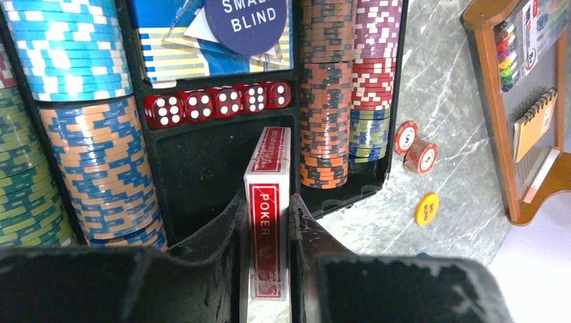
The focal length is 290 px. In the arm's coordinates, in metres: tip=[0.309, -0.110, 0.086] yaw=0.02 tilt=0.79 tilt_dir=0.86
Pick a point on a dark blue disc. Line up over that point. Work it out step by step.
Dark blue disc: at (246, 21)
Going straight down, the gripper lands at: (219, 159)
Error right in the image ≈ 0.008 m
Error up in the image ≈ 0.086 m
Image right, in the arm's axes = (cos(yaw), sin(yaw)) = (cos(0.02), sin(0.02)) = (1.000, 0.020)
Image up, in the arm's axes = (-sin(yaw), cos(yaw)) = (-0.020, 1.000)
Move = error right · image right + error up · image up = 0.008 · (1.000, 0.020) + 0.086 · (-0.020, 1.000) = (0.006, 0.086) m
Goal = tip + move = (0.309, -0.110) + (0.006, 0.086) = (0.315, -0.024) m
Length of the move = √(0.006² + 0.086²) = 0.086 m
Lined up already (within 0.02 m)? 0.086 ≥ 0.02, so no
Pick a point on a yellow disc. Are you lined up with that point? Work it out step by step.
Yellow disc: at (427, 208)
Going straight down, the gripper lands at: (219, 159)
Error right in the image ≈ 0.297 m
Error up in the image ≈ -0.126 m
Image right, in the arm's axes = (cos(yaw), sin(yaw)) = (cos(0.02), sin(0.02)) = (1.000, 0.020)
Image up, in the arm's axes = (-sin(yaw), cos(yaw)) = (-0.020, 1.000)
Move = error right · image right + error up · image up = 0.297 · (1.000, 0.020) + (-0.126) · (-0.020, 1.000) = (0.300, -0.120) m
Goal = tip + move = (0.309, -0.110) + (0.300, -0.120) = (0.609, -0.230) m
Length of the move = √(0.300² + (-0.120)²) = 0.323 m
Lined up (within 0.02 m)? 0.323 ≥ 0.02, so no
